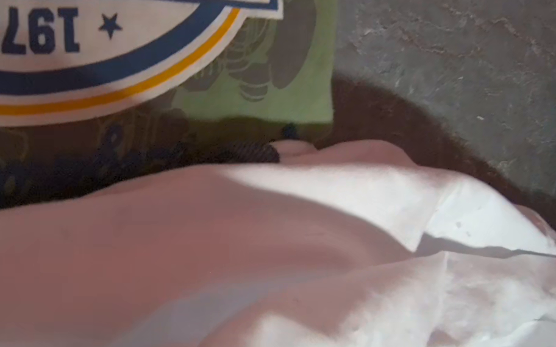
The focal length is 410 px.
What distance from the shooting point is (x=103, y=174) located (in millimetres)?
127

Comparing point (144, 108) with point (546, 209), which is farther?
point (546, 209)

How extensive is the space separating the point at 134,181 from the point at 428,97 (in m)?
0.200

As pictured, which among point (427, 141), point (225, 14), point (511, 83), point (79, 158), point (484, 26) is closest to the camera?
point (79, 158)

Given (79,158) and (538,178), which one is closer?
(79,158)

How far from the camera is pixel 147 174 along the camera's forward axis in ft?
0.448

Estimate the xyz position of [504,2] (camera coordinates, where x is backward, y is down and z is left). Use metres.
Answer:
(-0.309, -0.101, -0.135)

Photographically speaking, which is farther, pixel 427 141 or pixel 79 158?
pixel 427 141

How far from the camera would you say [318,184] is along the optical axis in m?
0.168

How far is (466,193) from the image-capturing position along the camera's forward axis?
240mm

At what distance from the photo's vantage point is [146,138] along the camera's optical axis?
0.133m

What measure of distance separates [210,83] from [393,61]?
0.141 metres

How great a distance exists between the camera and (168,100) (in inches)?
5.34

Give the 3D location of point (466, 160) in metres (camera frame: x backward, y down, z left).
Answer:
(-0.304, -0.008, -0.113)

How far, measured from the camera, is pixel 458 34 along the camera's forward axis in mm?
285

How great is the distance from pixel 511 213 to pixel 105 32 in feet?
0.790

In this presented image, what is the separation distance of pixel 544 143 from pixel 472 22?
117 mm

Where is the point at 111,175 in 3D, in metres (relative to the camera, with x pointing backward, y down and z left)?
(-0.128, 0.000, 0.056)

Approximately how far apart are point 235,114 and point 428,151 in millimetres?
163

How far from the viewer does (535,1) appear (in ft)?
1.080

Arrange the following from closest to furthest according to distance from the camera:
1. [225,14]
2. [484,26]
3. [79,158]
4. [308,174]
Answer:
[79,158] < [225,14] < [308,174] < [484,26]

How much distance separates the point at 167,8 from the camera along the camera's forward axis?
132mm

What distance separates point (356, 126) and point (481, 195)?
7.1cm
